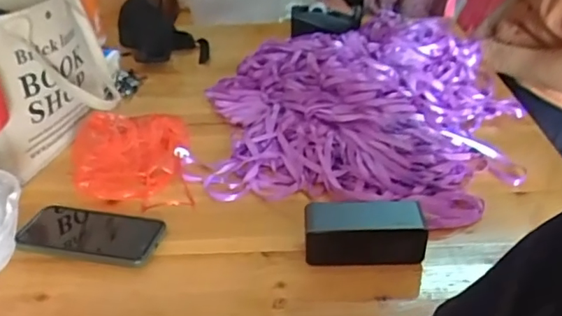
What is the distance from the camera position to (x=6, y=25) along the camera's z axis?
2.101ft

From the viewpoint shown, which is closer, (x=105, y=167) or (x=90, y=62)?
(x=105, y=167)

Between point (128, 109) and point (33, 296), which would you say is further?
point (128, 109)

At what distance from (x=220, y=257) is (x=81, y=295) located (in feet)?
0.501

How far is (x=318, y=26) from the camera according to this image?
3.609ft

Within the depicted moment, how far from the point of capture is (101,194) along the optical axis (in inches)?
26.58

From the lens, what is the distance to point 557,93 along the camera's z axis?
1.128 metres

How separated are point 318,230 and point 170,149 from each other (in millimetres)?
315

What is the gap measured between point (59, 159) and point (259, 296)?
0.408 metres

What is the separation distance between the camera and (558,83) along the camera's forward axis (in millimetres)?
1101

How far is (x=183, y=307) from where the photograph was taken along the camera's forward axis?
0.535 metres

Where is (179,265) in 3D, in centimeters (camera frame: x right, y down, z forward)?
(-11.4, 12.2, 58.7)

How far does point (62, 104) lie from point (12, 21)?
147mm

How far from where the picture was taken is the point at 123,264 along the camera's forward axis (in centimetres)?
57.1

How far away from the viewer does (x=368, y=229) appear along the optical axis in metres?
0.547

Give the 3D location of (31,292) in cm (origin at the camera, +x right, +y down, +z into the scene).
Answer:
(-26.6, 14.4, 55.4)

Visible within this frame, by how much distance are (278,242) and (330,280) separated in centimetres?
8.3

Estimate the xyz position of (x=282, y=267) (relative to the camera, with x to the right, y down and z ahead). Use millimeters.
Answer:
(2, 121, 572)

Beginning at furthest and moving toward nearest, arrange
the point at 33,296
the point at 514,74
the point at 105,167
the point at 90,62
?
the point at 514,74 → the point at 90,62 → the point at 105,167 → the point at 33,296

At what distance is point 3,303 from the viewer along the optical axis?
0.543 meters

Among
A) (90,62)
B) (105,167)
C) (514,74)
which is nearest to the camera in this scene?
(105,167)

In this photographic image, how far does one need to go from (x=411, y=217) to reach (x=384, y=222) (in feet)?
0.105

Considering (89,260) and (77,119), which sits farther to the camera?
(77,119)
